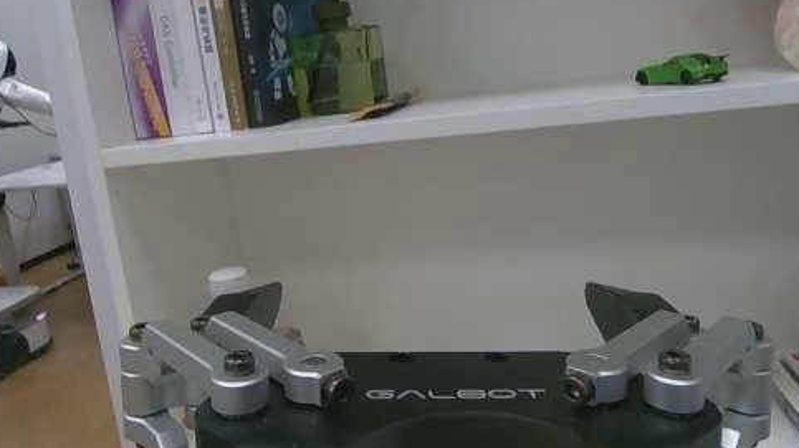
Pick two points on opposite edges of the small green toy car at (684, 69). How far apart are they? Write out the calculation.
Real size ≈ 7.8 cm
Opposite edges: (635, 77), (727, 63)
Size in the image = √((727 - 635)² + (77 - 63)²) = 93 px
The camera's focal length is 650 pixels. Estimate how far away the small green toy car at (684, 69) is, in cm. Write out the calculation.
Depth = focal length · real size / size in the image = 650 · 7.8 / 93 = 54.5 cm
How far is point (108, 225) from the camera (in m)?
0.65
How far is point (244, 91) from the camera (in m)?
0.65
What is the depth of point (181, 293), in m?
0.74
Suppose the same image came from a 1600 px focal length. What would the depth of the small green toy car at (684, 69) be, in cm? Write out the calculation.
Depth = focal length · real size / size in the image = 1600 · 7.8 / 93 = 134.2 cm
